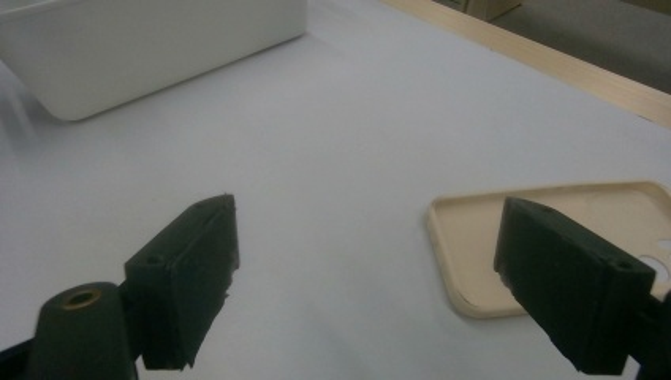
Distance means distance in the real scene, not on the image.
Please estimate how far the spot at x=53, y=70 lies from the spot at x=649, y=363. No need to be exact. 36 centimeters.
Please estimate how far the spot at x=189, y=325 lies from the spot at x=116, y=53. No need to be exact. 29 centimeters.
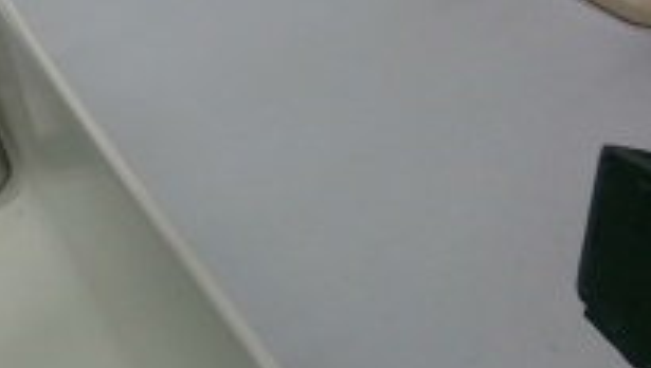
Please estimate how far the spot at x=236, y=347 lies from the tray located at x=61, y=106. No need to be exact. 8 centimeters.
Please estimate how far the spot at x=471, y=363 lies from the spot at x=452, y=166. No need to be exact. 9 centimeters.
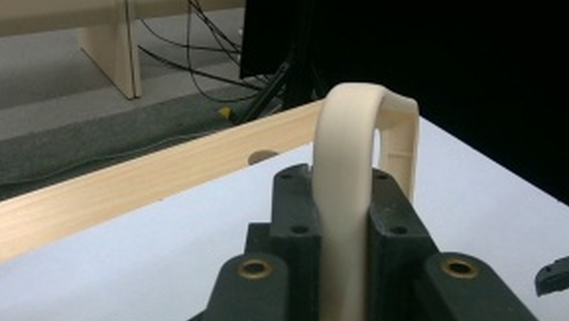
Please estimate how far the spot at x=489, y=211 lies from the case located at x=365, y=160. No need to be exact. 45 centimeters.
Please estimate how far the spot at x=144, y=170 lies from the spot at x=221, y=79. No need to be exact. 151 centimeters.
